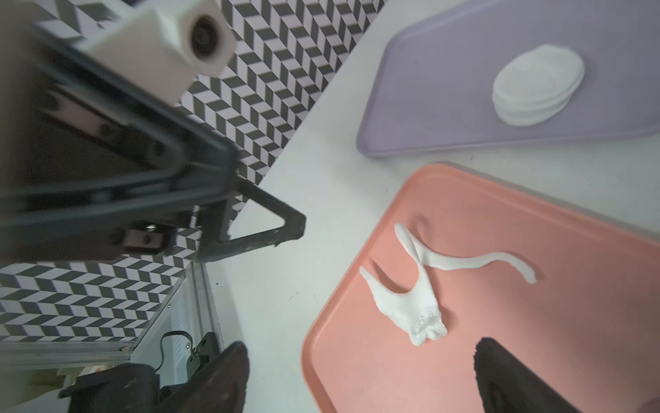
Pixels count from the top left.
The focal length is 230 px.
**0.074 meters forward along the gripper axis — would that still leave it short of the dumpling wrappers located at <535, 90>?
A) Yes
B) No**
A)

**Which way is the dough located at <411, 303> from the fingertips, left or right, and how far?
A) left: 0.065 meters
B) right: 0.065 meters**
B)

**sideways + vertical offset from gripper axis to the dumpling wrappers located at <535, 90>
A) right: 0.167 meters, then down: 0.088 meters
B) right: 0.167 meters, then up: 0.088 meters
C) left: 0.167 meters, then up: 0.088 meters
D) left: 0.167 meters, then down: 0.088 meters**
B)

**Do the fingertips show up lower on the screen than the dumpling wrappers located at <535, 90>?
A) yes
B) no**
A)

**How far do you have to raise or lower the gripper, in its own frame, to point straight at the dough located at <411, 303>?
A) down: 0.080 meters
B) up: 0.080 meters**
A)

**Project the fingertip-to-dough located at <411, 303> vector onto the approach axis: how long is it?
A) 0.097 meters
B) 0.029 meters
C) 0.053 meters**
A)

